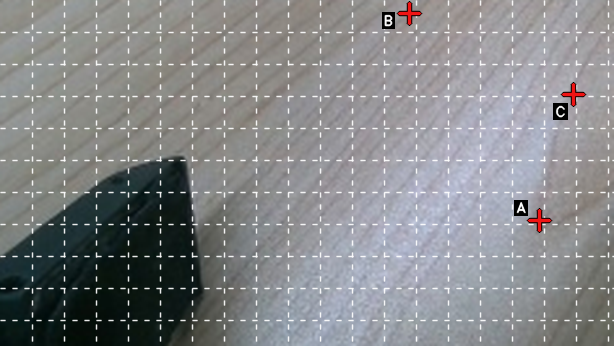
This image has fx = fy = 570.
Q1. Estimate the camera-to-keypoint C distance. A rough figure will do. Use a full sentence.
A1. Looking through the camera, keypoint C is about 4 inches away.

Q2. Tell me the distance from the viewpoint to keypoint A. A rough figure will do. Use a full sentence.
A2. From where the picture was taken, keypoint A is about 4 inches away.

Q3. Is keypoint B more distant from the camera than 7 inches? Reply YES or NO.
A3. NO

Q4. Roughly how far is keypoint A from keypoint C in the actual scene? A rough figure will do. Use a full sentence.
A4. The estimated distance from keypoint C to keypoint A is 1 inch.

